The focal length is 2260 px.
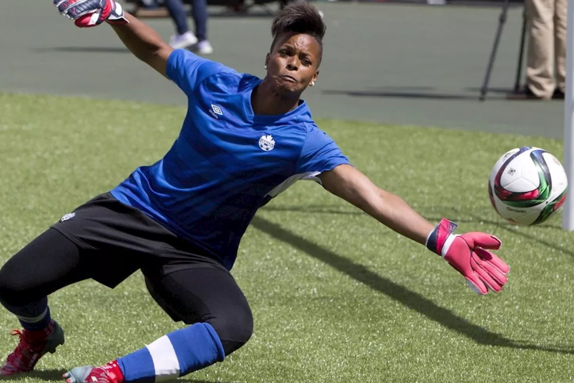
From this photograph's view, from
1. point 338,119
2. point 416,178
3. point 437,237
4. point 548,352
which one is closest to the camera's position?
point 437,237

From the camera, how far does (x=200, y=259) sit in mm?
8357

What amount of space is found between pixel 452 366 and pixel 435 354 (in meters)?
0.32

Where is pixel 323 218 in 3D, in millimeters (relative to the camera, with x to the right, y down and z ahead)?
(233, 172, 14377)

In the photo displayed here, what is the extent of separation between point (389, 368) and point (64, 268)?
59.1 inches

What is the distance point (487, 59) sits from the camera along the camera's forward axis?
97.8 ft

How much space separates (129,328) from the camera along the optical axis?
33.0 feet

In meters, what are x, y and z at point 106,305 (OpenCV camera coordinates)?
(-0.86, 0.54, 10.76)

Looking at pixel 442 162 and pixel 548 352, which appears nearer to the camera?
pixel 548 352

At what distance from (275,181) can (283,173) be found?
0.36 feet

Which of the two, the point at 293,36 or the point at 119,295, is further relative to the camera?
the point at 119,295

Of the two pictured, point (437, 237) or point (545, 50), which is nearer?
point (437, 237)

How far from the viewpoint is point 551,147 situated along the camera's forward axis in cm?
1816

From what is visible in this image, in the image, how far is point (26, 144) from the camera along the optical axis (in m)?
18.5

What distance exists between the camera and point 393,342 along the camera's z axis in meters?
9.64

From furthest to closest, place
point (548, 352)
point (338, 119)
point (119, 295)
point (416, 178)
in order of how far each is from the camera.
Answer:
point (338, 119), point (416, 178), point (119, 295), point (548, 352)

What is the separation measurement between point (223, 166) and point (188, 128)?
0.34 meters

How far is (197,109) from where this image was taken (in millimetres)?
8420

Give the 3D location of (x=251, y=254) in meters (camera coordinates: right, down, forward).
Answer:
(-0.20, 0.35, 12.66)

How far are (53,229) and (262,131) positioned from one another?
897mm

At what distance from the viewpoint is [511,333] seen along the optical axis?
9930 millimetres

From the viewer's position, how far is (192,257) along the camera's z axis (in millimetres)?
8326

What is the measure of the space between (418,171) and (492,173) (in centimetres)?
645
